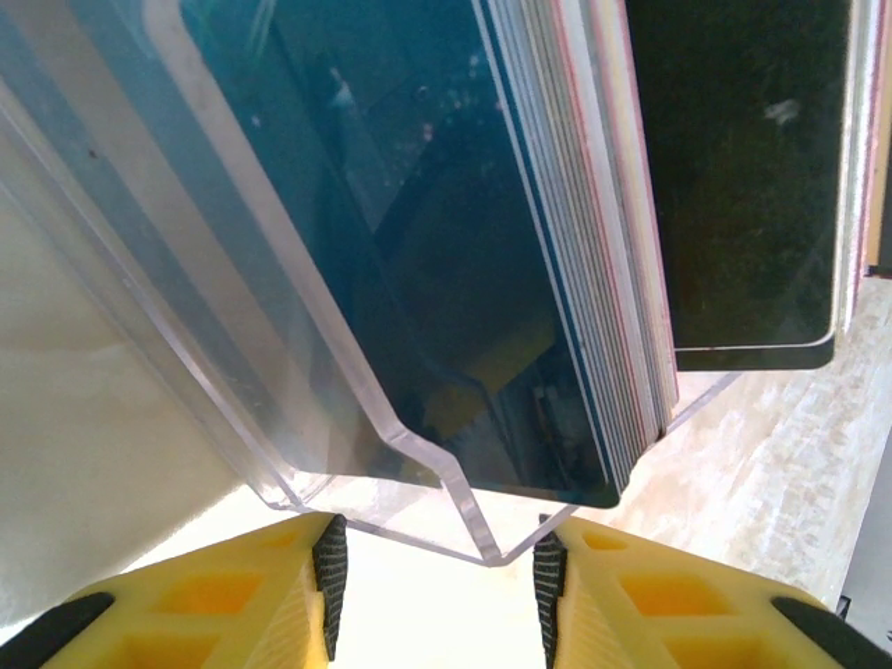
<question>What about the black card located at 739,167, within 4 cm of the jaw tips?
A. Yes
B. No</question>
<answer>B.</answer>
